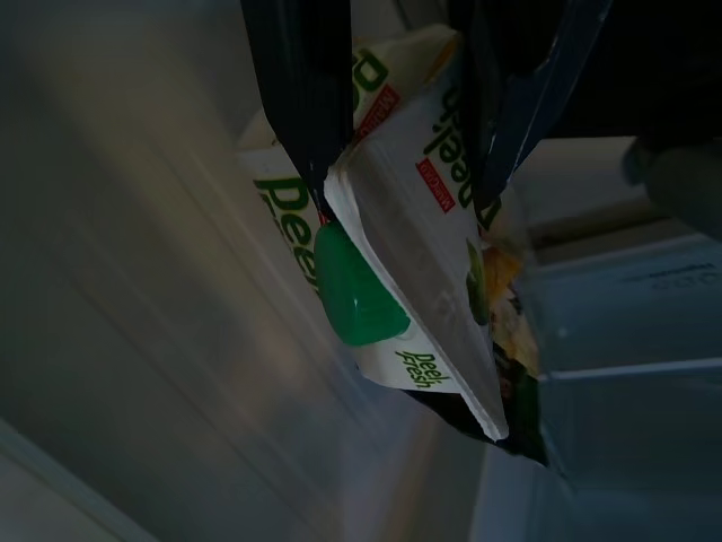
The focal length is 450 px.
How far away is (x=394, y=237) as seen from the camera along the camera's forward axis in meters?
0.073

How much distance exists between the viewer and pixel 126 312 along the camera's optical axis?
0.220 meters

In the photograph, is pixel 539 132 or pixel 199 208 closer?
pixel 539 132

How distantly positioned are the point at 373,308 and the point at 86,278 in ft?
0.585

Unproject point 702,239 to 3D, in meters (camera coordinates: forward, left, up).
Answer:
(0.581, -0.452, 0.052)

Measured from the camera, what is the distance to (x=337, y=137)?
7.3cm

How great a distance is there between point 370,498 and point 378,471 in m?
0.021

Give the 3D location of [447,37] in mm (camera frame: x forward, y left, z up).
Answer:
(92, -18, 50)

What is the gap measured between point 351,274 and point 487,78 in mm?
42

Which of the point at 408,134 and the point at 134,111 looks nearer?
the point at 408,134

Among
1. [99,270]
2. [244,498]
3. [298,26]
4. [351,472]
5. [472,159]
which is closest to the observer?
[298,26]

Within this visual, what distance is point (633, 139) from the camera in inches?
24.06

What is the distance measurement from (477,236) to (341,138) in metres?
0.036

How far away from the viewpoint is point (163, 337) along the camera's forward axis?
0.233m

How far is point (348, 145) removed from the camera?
74 mm

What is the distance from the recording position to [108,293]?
8.45 inches

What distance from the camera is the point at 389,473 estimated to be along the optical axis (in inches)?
14.37

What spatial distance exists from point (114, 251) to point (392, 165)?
0.626 ft

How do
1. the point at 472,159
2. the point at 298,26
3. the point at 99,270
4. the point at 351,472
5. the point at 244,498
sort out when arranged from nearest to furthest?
the point at 298,26
the point at 472,159
the point at 99,270
the point at 244,498
the point at 351,472

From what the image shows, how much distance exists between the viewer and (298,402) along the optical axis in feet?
0.985

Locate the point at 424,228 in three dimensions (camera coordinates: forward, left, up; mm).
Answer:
(79, -12, 9)

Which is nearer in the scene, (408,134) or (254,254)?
(408,134)

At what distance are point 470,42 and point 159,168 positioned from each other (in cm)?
20.1
